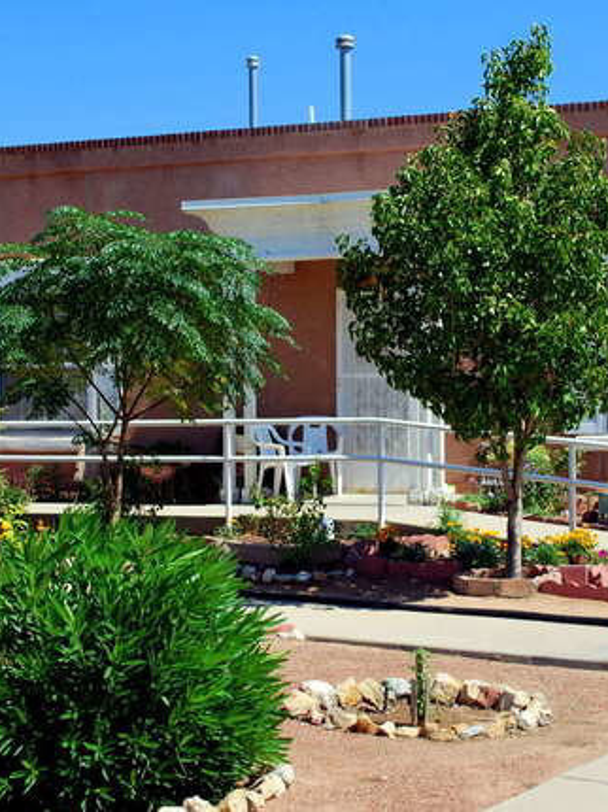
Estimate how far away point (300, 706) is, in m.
7.562
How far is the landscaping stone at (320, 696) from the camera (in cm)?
774.2
